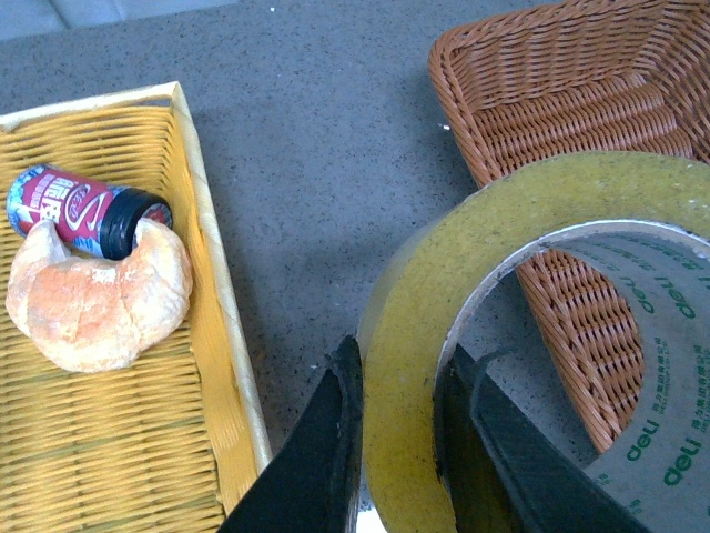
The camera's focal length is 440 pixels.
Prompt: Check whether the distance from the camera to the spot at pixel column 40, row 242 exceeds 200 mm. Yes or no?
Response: Yes.

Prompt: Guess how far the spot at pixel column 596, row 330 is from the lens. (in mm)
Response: 284 mm.

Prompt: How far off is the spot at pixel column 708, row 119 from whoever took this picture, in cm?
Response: 34 cm.

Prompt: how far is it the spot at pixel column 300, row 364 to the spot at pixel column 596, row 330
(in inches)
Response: 8 in.

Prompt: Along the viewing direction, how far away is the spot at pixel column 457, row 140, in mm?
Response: 276 mm.

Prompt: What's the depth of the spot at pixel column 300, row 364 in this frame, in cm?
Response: 28 cm.

